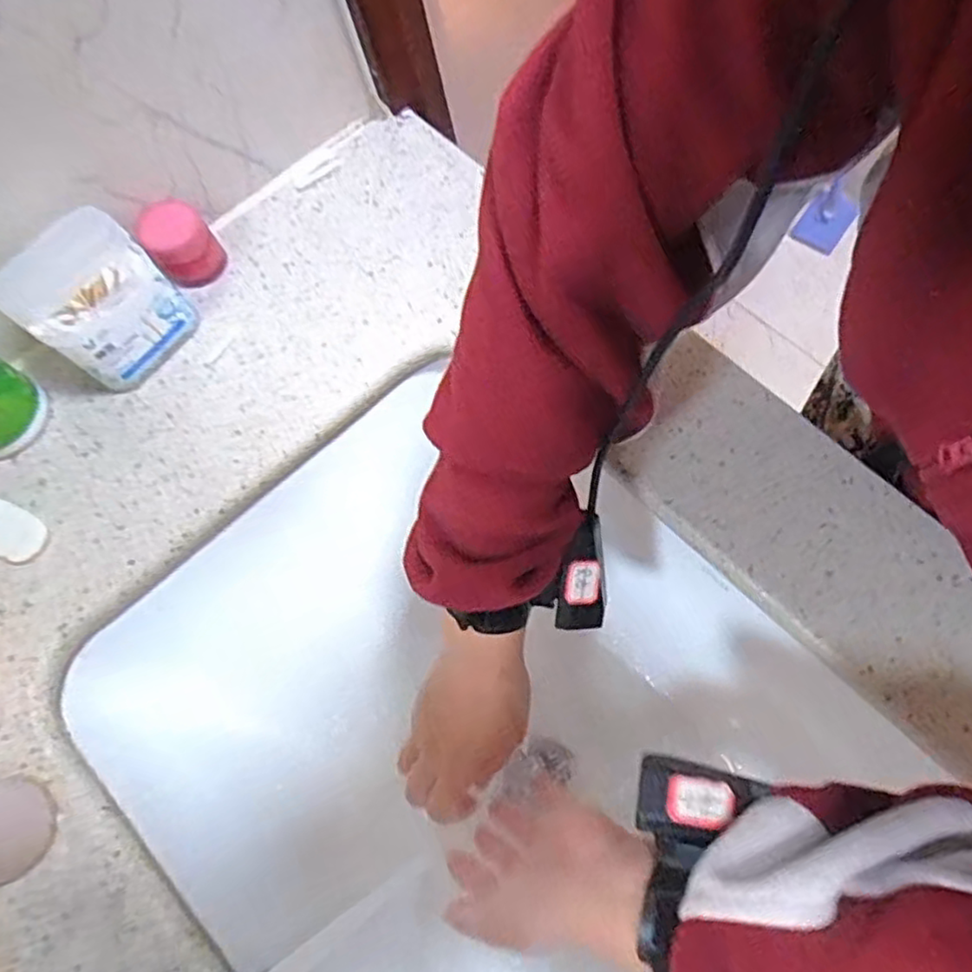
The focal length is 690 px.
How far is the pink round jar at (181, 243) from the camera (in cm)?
52.8
